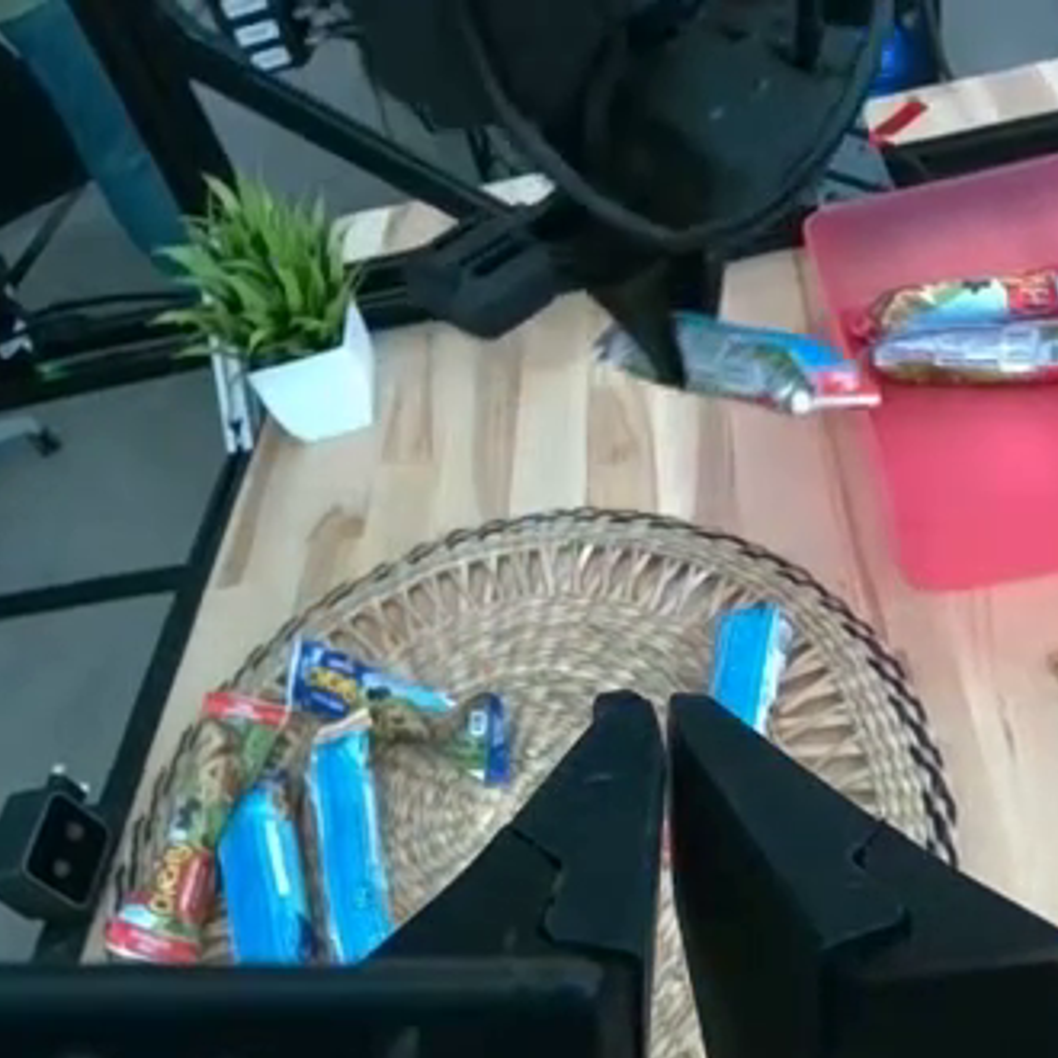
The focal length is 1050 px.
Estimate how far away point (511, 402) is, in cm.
66.8
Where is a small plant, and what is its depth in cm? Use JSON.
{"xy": [270, 277], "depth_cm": 60.1}
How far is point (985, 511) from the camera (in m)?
0.447
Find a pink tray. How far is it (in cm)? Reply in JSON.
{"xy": [1046, 508], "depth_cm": 44.5}
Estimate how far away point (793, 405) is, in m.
0.364
